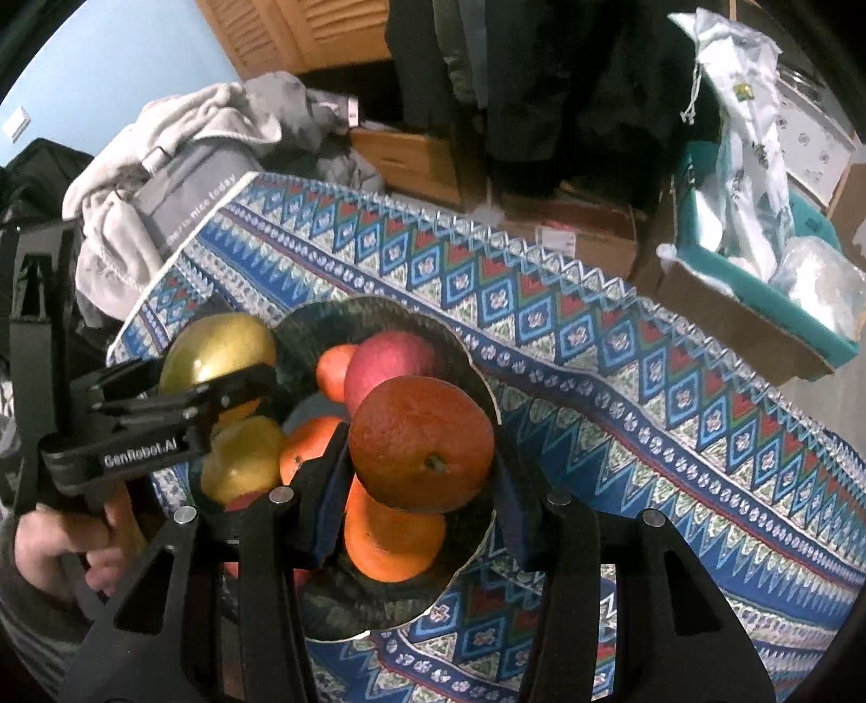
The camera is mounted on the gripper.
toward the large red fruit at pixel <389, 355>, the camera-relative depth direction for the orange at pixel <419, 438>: farther
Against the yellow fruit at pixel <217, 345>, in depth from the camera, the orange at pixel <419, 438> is closer.
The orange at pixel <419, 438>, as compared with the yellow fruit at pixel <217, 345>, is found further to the right in the image.
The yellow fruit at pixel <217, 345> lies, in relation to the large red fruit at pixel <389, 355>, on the left side of it in the image.
